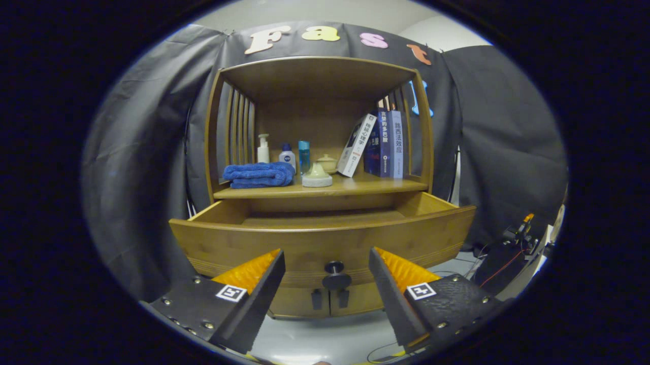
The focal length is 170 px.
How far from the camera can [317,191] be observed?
34.9cm

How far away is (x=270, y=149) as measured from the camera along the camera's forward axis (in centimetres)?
64.9

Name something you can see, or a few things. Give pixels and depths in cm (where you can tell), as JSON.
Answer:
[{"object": "round dark knob", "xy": [335, 271]}, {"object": "folded blue towel", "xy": [260, 175], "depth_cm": 37.4}, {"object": "countertop", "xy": [365, 186], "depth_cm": 39.3}, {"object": "small white bottle", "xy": [287, 154], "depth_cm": 59.0}, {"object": "pale green lidded dish", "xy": [317, 176], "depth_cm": 38.6}, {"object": "white pump bottle", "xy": [263, 149], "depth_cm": 56.8}]

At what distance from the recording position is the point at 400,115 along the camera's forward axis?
1.494ft

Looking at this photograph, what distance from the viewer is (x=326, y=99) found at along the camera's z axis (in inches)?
24.38

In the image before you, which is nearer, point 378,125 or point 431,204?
point 431,204

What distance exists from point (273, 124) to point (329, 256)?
25.34 inches

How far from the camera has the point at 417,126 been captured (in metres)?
0.74

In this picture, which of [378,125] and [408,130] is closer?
[408,130]

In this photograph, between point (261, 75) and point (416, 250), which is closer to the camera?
point (416, 250)

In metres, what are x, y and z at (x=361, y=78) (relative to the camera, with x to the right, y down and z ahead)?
(0.104, -0.403, 0.403)

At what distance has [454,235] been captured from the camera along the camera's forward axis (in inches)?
8.58

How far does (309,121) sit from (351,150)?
271 millimetres

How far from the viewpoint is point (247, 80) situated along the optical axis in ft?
1.16

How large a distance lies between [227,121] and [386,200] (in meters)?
0.57

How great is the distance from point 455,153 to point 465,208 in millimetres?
953

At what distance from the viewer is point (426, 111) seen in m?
0.33

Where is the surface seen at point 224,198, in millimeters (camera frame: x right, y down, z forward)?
(-252, 27, 349)
